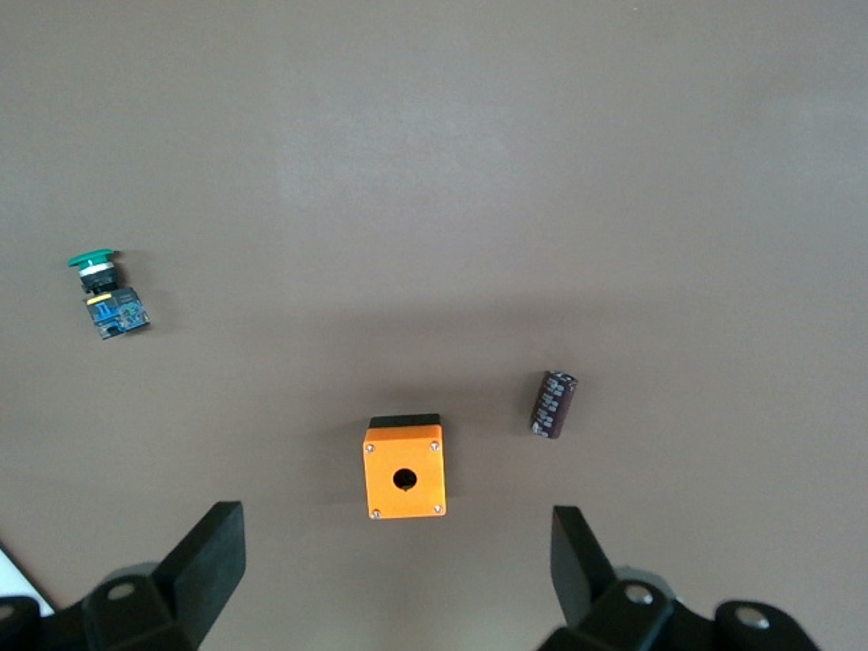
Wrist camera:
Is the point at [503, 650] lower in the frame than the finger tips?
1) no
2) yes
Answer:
2)
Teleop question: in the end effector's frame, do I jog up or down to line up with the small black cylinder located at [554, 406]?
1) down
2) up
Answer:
1)
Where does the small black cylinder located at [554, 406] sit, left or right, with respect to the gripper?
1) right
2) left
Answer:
1)
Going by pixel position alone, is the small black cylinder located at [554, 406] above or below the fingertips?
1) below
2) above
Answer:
2)
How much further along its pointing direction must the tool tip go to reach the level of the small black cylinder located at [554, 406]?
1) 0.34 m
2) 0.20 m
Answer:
1)
